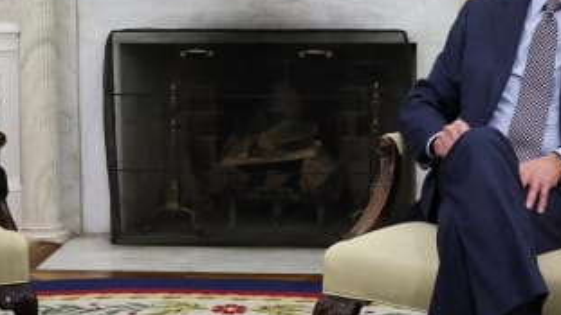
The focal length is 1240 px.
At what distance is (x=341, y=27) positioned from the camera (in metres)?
5.25

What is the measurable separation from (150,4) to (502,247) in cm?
300

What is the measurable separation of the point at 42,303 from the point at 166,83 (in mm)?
1363

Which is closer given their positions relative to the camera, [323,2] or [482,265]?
[482,265]

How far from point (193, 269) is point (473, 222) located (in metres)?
2.38

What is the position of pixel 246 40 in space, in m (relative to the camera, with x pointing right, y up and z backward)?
(-0.15, 0.50, -5.25)

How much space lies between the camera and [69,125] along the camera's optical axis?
5410 mm

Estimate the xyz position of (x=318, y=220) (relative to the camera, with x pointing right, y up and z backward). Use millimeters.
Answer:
(162, -270, -5326)

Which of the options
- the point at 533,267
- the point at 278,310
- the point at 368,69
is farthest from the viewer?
the point at 368,69

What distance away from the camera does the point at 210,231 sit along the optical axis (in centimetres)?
536

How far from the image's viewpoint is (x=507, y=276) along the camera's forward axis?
260cm

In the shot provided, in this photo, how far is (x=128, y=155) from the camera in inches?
212

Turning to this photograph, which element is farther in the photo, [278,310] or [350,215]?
[350,215]

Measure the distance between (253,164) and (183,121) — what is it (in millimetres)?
357

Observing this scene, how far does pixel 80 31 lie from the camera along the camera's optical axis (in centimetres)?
535

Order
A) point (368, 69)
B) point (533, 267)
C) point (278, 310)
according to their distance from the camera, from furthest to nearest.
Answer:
1. point (368, 69)
2. point (278, 310)
3. point (533, 267)

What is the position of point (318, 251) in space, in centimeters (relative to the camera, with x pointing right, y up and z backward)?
(16, -39, -521)

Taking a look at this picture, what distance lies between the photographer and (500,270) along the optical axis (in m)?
2.61

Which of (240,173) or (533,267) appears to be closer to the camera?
(533,267)

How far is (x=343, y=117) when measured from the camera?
5.29 metres

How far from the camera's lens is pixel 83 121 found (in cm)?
540

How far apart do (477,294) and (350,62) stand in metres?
2.69

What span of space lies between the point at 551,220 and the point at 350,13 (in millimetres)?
2500
